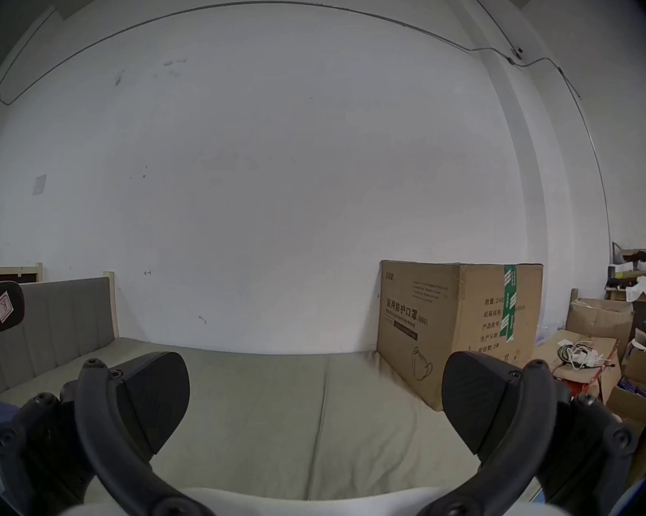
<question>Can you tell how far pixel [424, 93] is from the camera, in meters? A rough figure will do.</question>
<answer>1.21 m.</answer>
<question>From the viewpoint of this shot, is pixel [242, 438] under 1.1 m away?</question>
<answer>Yes.</answer>
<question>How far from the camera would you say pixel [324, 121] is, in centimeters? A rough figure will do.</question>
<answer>114 cm.</answer>
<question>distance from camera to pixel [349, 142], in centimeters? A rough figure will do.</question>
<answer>116 cm.</answer>
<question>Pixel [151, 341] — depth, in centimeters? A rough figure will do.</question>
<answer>98 cm.</answer>
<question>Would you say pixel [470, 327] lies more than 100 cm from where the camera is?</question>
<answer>No.</answer>
